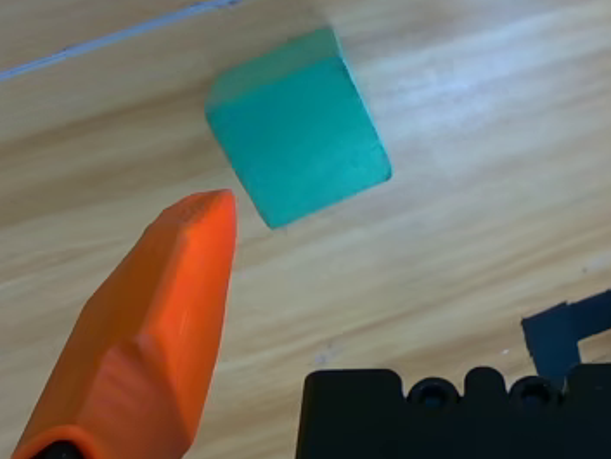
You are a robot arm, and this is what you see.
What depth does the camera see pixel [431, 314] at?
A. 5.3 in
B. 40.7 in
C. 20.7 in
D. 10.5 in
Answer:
D
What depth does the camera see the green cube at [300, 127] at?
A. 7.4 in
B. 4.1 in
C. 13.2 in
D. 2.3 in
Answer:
A
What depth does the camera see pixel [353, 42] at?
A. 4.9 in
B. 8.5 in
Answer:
B
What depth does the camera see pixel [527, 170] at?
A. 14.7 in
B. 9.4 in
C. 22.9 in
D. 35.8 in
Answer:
B
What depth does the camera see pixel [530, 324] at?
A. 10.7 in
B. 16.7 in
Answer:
A
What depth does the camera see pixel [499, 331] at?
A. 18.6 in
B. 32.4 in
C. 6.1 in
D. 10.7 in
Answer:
D
